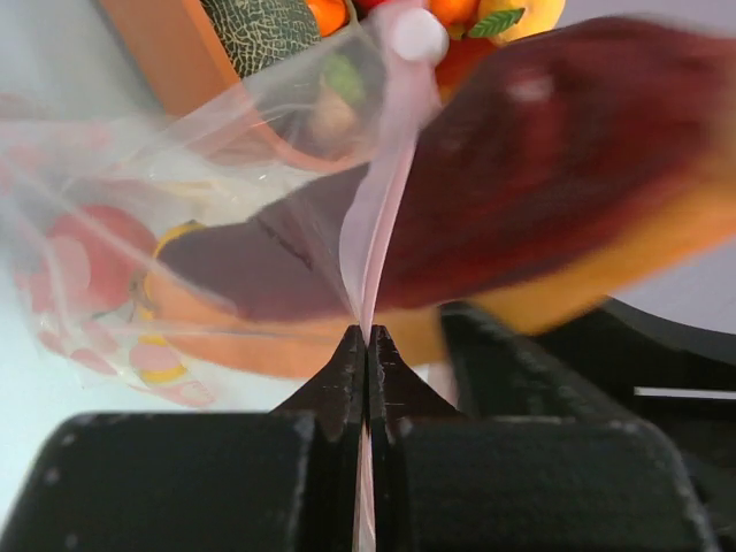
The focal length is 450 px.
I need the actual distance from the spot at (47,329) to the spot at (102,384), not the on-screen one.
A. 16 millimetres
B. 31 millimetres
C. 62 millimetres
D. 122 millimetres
C.
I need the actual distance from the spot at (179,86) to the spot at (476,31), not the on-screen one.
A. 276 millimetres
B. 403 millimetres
A.
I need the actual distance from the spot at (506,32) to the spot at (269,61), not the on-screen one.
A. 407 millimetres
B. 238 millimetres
B.
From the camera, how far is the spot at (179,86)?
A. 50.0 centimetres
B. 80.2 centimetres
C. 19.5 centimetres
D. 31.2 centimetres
D.
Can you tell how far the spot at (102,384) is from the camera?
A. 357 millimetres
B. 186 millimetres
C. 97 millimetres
A.
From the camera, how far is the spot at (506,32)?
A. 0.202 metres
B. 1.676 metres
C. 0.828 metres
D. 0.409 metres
D.
